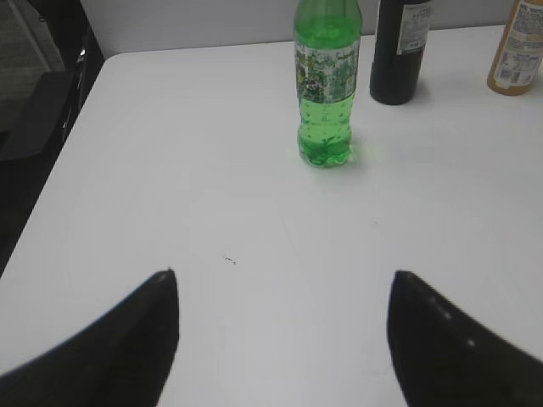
Distance from the sprite bottle seen at x=323, y=93 to the spot at pixel x=530, y=275 in millimetres? Answer: 250
Out of the spot at pixel x=457, y=136 and the sprite bottle seen at x=323, y=93, which one is the farther away? Answer: spot at pixel x=457, y=136
closer one? the spot at pixel x=501, y=322 / the spot at pixel x=339, y=115 Answer: spot at pixel x=501, y=322
Which of the spot at pixel x=372, y=277 and the spot at pixel x=388, y=167 is at the front, depth-wise? Answer: spot at pixel x=372, y=277
Identify whichever of the spot at pixel x=530, y=275 and the spot at pixel x=69, y=230 lies farther from the camera. Answer: spot at pixel x=69, y=230
